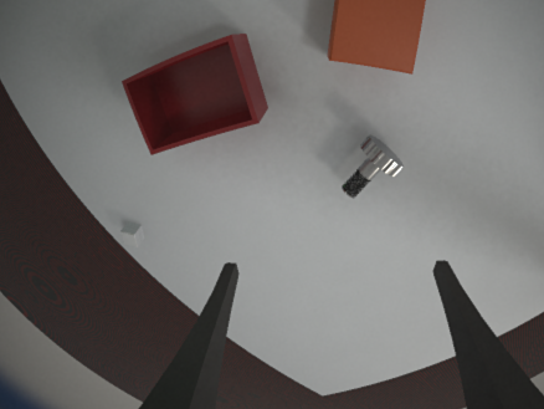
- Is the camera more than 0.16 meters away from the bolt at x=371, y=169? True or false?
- true
